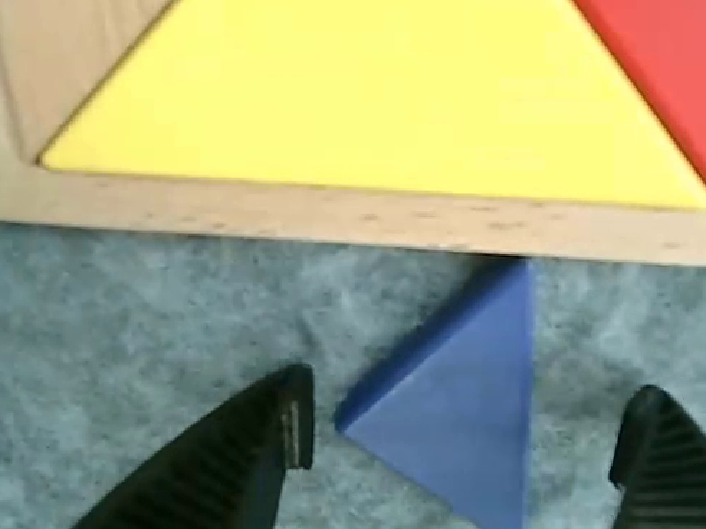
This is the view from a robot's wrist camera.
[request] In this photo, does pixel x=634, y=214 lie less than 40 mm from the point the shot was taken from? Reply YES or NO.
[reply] NO
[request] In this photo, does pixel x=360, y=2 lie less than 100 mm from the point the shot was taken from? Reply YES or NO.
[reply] YES
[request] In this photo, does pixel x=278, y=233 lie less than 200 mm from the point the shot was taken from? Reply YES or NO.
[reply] YES
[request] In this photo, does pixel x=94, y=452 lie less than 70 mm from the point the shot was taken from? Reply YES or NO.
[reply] NO
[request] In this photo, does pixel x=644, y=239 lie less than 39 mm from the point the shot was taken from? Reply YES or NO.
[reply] NO
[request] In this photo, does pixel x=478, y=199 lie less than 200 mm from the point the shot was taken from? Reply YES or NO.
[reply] YES
